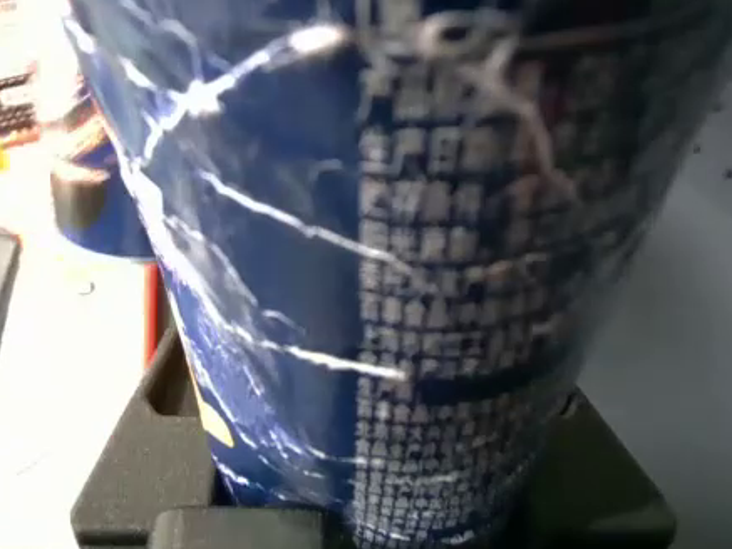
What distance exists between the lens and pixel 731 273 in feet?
0.956

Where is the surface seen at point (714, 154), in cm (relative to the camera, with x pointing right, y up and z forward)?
(18.8, 6.5, 31.9)

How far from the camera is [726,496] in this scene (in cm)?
21.9

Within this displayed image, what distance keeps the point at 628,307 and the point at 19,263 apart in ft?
1.591

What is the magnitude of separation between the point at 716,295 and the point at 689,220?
56 millimetres

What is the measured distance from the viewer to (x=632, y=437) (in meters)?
0.235

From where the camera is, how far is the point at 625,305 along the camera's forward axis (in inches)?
10.90

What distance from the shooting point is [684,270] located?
0.292 meters

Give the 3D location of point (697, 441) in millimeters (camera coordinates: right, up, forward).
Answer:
(130, -66, 233)

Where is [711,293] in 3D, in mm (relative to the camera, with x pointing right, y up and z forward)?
(164, -9, 281)

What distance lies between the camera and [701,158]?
1.071 ft

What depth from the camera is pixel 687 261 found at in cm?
29.6

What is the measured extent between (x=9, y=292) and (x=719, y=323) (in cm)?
50.0

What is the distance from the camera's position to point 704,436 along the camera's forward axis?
234 mm

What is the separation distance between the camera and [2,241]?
45.5 centimetres
